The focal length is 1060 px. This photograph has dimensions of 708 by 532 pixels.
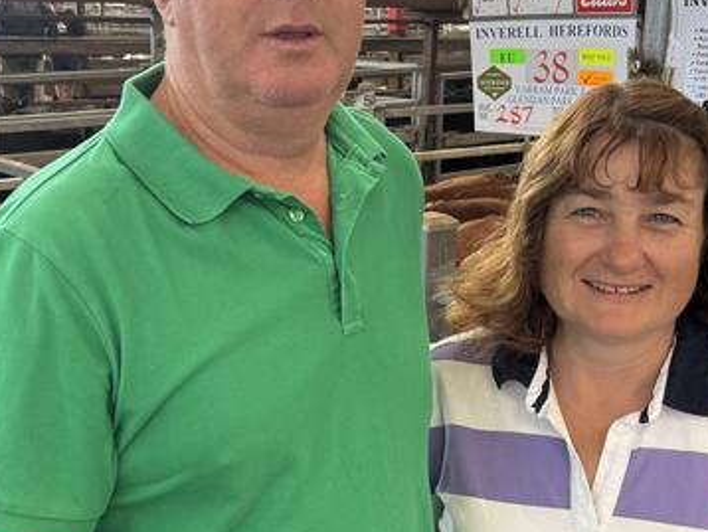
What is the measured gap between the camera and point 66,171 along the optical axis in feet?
3.77

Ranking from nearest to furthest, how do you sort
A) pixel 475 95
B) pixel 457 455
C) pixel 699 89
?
pixel 457 455, pixel 699 89, pixel 475 95

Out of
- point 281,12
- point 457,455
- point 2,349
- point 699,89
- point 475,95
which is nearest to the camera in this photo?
point 2,349

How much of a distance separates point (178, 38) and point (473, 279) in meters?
0.68

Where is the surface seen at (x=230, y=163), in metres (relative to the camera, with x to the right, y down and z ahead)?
(-0.15, -0.13, 1.28)

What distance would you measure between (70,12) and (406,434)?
36.3ft

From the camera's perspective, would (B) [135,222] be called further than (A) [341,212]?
No

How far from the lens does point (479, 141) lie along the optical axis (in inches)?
368

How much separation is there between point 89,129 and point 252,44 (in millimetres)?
9150

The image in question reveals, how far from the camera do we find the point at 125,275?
1.10m

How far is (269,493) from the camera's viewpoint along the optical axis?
1.19m

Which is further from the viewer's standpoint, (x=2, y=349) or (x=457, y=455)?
(x=457, y=455)

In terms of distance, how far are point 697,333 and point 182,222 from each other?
81 centimetres

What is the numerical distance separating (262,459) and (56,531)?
9.1 inches

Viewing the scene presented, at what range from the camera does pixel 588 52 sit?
2.31 metres

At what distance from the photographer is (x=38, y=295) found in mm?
1032

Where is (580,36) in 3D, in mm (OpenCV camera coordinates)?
(507, -513, 2323)

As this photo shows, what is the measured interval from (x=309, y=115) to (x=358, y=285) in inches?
8.7

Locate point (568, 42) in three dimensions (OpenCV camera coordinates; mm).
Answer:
(486, -506, 2353)

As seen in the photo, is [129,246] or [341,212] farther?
[341,212]

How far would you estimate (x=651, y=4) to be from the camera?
88.7 inches

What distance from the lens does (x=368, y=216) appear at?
4.68 feet

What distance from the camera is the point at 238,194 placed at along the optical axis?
3.94 ft
